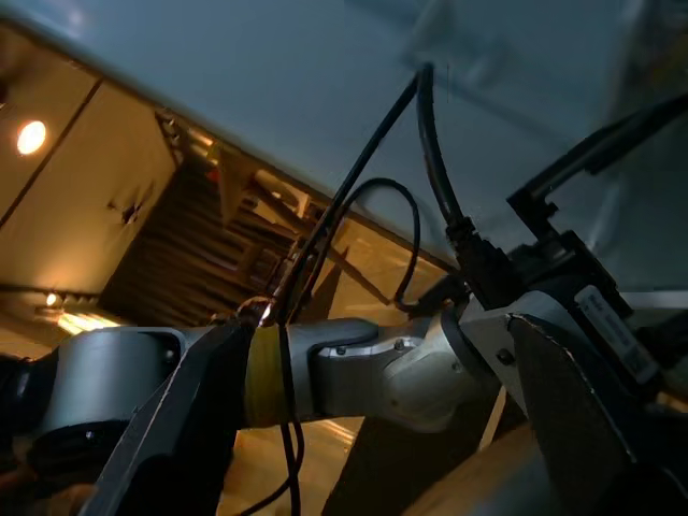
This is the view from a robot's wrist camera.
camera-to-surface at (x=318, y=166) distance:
13.6 inches
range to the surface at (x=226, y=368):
3.5 inches
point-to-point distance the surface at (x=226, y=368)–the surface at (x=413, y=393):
6.0 inches
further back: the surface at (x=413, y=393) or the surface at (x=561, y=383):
The surface at (x=413, y=393)
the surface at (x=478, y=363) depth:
7.9 inches
